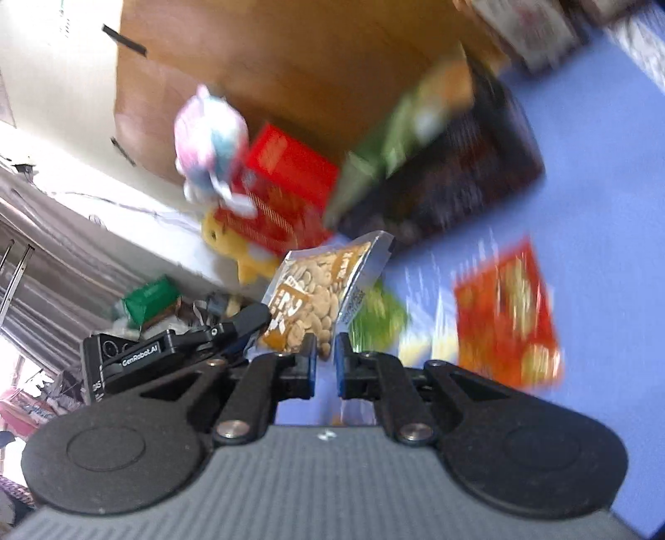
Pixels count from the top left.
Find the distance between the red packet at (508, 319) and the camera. Somewhere near 18.9 centimeters.
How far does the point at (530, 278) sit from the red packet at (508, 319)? Roughly 3.3 centimeters in a straight line.
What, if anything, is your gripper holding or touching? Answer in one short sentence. A clear packet of light brown nuts or similar snacks appears to be at your gripper's fingertips.
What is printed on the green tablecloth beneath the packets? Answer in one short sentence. The surface beneath the packets is blue, not green, and no clear print can be made out on it.
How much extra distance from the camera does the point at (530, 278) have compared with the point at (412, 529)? by 15.2 centimeters
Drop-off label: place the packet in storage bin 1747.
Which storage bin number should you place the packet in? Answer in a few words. Storage bin 1747.
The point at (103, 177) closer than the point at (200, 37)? No
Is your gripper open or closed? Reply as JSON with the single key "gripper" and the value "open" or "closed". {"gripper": "open"}
